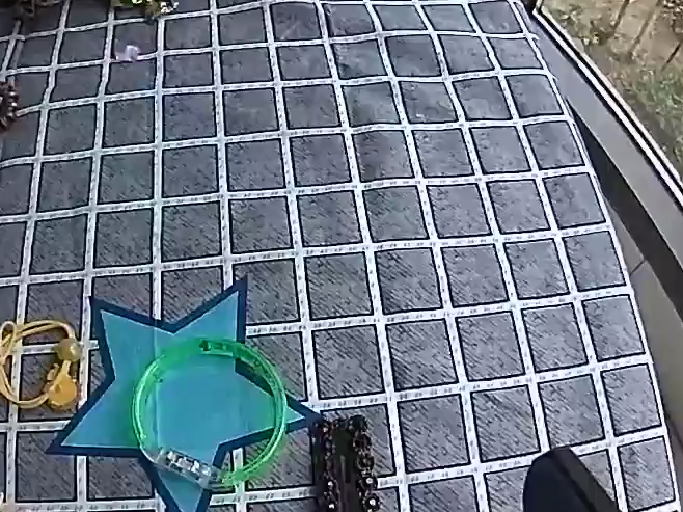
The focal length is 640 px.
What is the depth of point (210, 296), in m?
0.355
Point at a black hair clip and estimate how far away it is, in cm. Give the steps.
Pixel: (346, 493)
Endpoints: (313, 500), (378, 494)
Size in the image = √((378 − 313)² + (500 − 494)²) = 65 px
Real size ≈ 3.2 cm
Depth = focal length × real size / size in the image = 640 × 3.2 / 65 = 31.5 cm
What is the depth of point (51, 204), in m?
0.387
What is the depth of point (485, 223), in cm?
36.8
